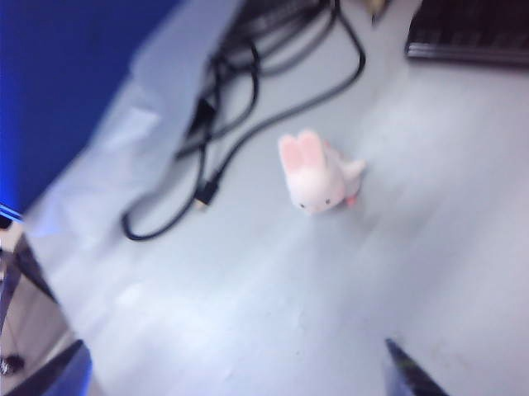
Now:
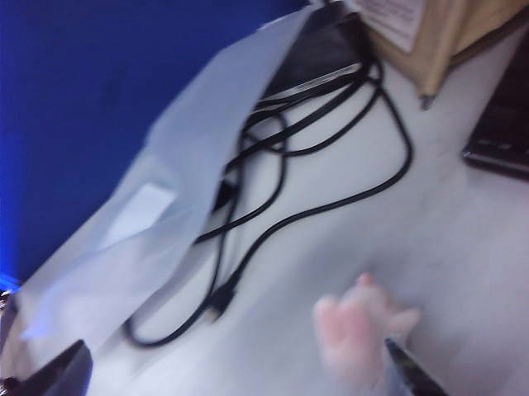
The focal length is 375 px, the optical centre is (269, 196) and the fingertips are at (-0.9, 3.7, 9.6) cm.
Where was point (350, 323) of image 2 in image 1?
[307, 149]
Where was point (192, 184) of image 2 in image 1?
[173, 100]
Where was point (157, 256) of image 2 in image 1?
[146, 157]
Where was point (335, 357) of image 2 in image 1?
[297, 180]
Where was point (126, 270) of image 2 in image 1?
[120, 171]
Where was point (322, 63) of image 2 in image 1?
out of view
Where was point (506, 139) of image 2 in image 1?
[436, 29]
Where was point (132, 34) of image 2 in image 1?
out of view
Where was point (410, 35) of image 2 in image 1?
out of view
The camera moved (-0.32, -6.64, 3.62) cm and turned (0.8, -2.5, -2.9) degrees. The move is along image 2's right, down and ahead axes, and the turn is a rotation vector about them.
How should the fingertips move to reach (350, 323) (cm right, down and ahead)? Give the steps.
Same point in image 1: (307, 149)
Lens distortion: small
With the camera's turn undone = (307, 149) rotated by (-0.8, 2.5, 2.9) degrees = (326, 156)
Parallax in y = 156 - 323 = -167 px
Pixels from centre = 156 - 196 = -40 px
Depth = (focal length × move down - pixels from centre × move ahead) / parallax = (375 × (-6.64) - (-40) × 3.62) / (-167) = (-2490 - (-144.8)) / (-167) = -2345.2 / (-167) = 14.0 cm
Right of the camera = (x - centre x) × depth / focal length = (350 - 269) × 14.0 / 375 = 3.0 cm
Down from the camera = (y - centre y) × depth / focal length = (323 - 196) × 14.0 / 375 = 4.7 cm
From the fingertips = (right, down, depth) - fingertips = (3.0, 4.7, 14.0) - (-0.9, 3.7, 9.6) = (3.9, 1.0, 4.4) cm
Between the fingers? no
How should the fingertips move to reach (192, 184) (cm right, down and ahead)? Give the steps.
Same point in image 1: (173, 100)
Lens distortion: small
With the camera's turn undone = (173, 100) rotated by (-0.8, 2.5, 2.9) degrees = (195, 102)
Parallax in y = 102 - 184 = -82 px
Pixels from centre = 102 - 196 = -94 px
Depth = (focal length × move down - pixels from centre × move ahead) / parallax = (375 × (-6.64) - (-94) × 3.62) / (-82) = (-2490 - (-340.28)) / (-82) = -2149.72 / (-82) = 26.2 cm
Right of the camera = (x - centre x) × depth / focal length = (192 - 269) × 26.2 / 375 = -5.4 cm
Down from the camera = (y - centre y) × depth / focal length = (184 - 196) × 26.2 / 375 = -0.8 cm
From the fingertips = (right, down, depth) - fingertips = (-5.4, -0.8, 26.2) - (-0.9, 3.7, 9.6) = (-4.5, -4.5, 16.6) cm
Between the fingers? no
